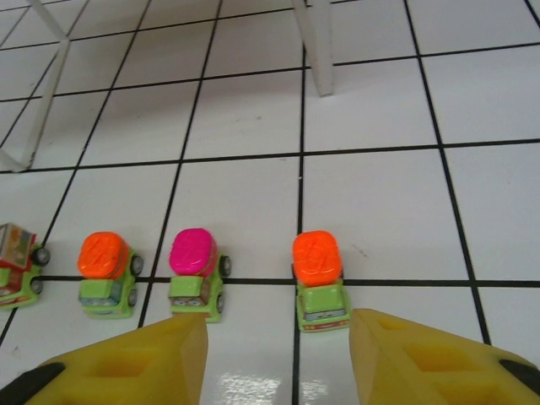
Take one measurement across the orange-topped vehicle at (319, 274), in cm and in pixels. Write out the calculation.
Real size ≈ 5.4 cm
Endpoints: (315, 231), (325, 329)
Size in the image = √((325 - 315)² + (329 - 231)²) = 99 px
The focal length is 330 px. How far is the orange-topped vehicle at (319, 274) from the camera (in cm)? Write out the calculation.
Distance = focal length × real size / size in the image = 330 × 5.4 / 99 = 18.0 cm
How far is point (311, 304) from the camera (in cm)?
17.1
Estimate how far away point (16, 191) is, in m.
0.29
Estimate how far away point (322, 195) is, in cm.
23.5
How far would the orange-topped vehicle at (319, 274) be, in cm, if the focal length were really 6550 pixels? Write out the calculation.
Distance = focal length × real size / size in the image = 6550 × 5.4 / 99 = 357.3 cm
